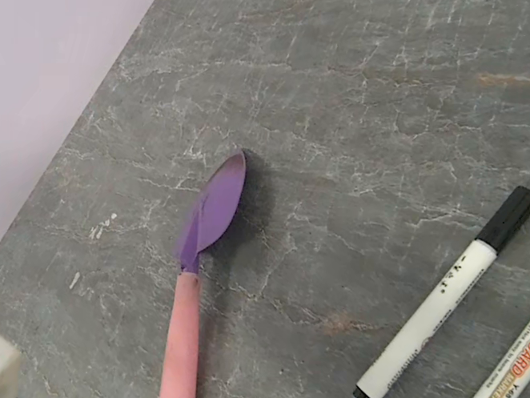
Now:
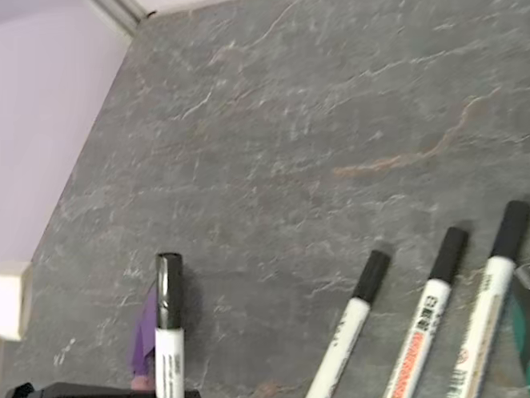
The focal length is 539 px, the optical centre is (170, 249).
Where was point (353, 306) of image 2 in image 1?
[475, 250]
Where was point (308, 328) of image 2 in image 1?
[405, 263]
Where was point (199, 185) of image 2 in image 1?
[294, 65]
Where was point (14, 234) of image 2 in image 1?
[64, 84]
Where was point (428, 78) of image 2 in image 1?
out of view
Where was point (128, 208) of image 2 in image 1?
[200, 78]
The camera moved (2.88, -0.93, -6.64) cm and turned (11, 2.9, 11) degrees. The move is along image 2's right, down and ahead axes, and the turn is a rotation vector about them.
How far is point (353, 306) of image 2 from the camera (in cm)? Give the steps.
Same point in image 1: (475, 250)
Lens distortion: small
Without the rotation = (475, 250) rotated by (-11, -2.9, -11) degrees = (447, 297)
Disparity in x = 447 - 353 = 94 px
Pixels from centre = 447 - 170 = 277 px
Depth = (focal length * move right - pixels from centre * move ahead) / disparity = (539 * 2.88 - 277 * (-6.64)) / 94 = (1552.32 - (-1839.28)) / 94 = 3391.6 / 94 = 36.1 cm
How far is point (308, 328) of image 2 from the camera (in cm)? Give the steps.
Same point in image 1: (405, 263)
Lens distortion: small
Without the rotation = (405, 263) rotated by (-11, -2.9, -11) degrees = (385, 323)
Disparity in x = 385 - 308 = 77 px
Pixels from centre = 385 - 170 = 215 px
Depth = (focal length * move right - pixels from centre * move ahead) / disparity = (539 * 2.88 - 215 * (-6.64)) / 77 = (1552.32 - (-1427.6)) / 77 = 2979.92 / 77 = 38.7 cm
